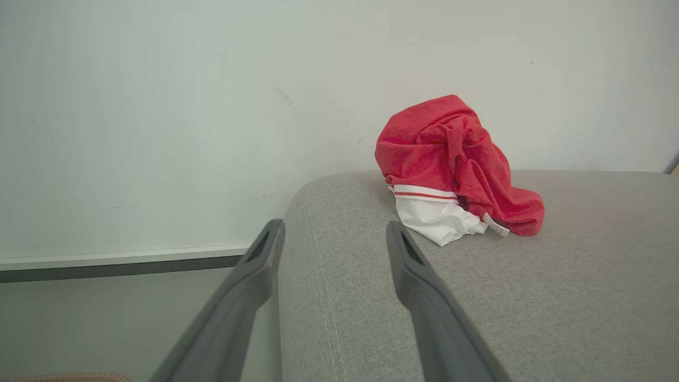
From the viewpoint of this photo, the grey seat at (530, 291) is 23 cm away.
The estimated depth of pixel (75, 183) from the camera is 49 cm.
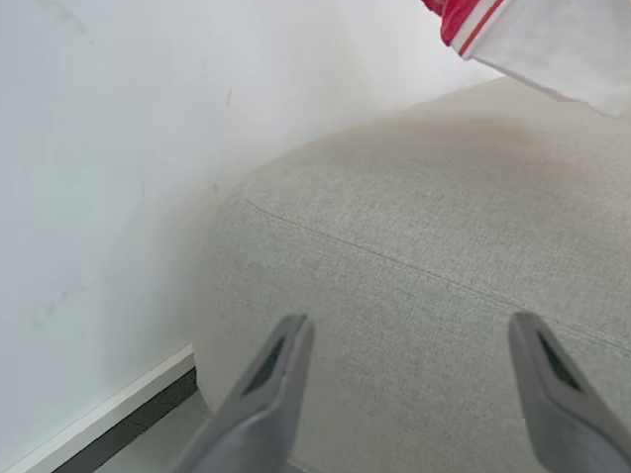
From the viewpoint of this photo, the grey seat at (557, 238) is 32 cm away.
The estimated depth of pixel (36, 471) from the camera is 47 cm.
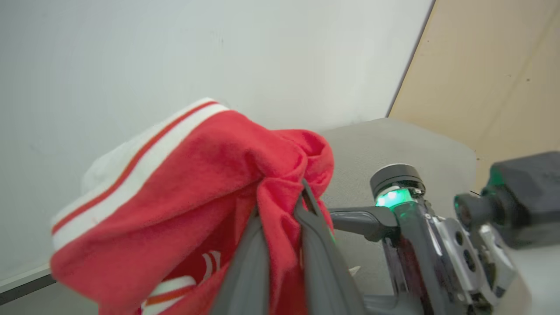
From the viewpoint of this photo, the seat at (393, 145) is 79 cm away.
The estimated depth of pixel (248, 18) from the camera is 57 cm.
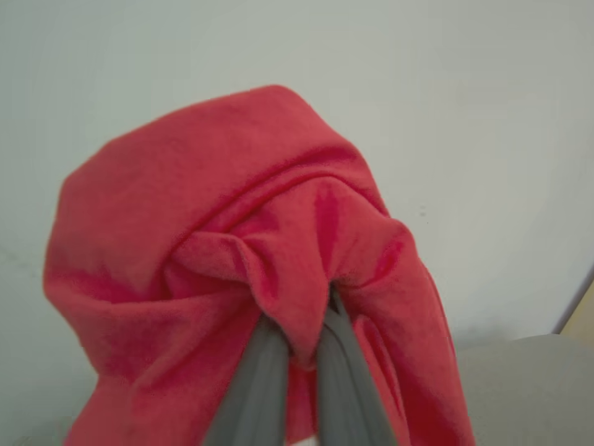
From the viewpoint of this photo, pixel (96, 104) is 27 cm away.
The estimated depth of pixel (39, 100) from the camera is 26 cm.
